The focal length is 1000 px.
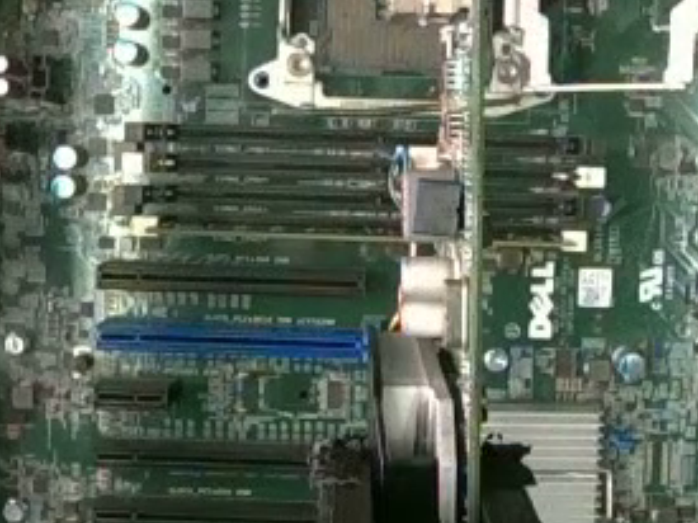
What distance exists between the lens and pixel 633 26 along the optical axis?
32.7 cm

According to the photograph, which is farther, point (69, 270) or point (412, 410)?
point (69, 270)

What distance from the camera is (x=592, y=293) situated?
0.338m

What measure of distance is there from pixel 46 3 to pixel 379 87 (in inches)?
4.54

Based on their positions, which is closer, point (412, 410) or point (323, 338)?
point (412, 410)

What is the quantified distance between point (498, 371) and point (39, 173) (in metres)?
0.169

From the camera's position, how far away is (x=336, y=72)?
33.0 centimetres

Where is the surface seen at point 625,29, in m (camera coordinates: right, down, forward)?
(0.092, -0.078, 0.327)

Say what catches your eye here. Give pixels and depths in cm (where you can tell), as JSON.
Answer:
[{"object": "gpu", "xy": [422, 432], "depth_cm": 14.4}, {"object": "motherboard", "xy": [651, 74]}]

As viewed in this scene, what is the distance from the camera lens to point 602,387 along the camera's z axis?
1.120 ft

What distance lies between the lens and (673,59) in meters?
0.283

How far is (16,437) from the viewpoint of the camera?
13.78 inches

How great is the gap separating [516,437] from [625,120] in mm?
113

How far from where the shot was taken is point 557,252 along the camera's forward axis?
33.6 cm

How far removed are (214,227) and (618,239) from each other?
136 mm

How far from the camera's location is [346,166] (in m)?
0.334

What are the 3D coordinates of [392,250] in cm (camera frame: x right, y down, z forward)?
(1.5, -0.4, 33.7)
